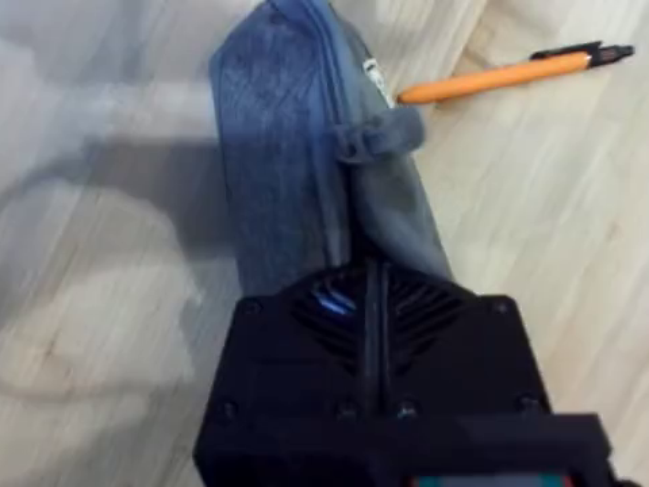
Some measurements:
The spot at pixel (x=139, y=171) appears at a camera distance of 10 in.
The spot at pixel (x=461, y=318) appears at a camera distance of 6 in.
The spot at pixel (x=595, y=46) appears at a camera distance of 11 in.
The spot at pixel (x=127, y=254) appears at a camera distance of 10 in.
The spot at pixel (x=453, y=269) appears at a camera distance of 11 in.
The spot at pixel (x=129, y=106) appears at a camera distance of 9 in.
